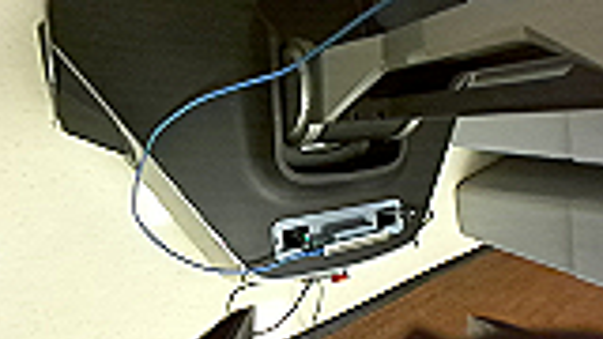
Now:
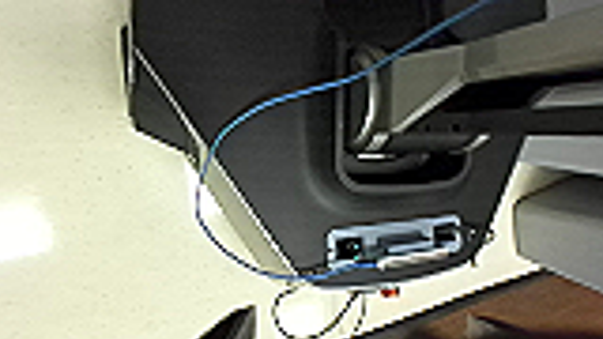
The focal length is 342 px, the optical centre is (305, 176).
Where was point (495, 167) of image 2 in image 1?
[429, 150]
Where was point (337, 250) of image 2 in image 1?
[283, 241]
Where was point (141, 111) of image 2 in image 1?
[68, 113]
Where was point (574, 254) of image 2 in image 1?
[509, 228]
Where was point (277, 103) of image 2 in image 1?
[209, 99]
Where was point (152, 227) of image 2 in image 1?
[95, 236]
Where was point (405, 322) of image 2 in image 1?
[362, 306]
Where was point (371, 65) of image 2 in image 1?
[302, 58]
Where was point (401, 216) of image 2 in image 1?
[344, 203]
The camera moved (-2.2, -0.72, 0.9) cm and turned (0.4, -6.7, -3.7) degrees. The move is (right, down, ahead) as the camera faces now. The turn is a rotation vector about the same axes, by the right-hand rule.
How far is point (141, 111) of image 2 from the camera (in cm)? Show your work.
In image 1: (68, 113)
Lens distortion: small
Corrected for the turn = (68, 113) rotated by (-0.4, 6.7, 3.7) degrees = (127, 107)
Parallax in x = 127 - 141 = -14 px
Pixels from centre = 127 - 305 = -178 px
Depth = (focal length * move right - pixels from centre * move ahead) / parallax = (342 * (-2.2) - (-178) * 0.9) / (-14) = (-752.4 - (-160.2)) / (-14) = -592.2 / (-14) = 42.3 cm
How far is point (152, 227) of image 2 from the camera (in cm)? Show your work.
In image 1: (95, 236)
Lens distortion: small
Corrected for the turn = (95, 236) rotated by (-0.4, 6.7, 3.7) degrees = (143, 223)
Parallax in x = 143 - 152 = -9 px, too small to triangulate
Estimated depth: about 68.2 cm
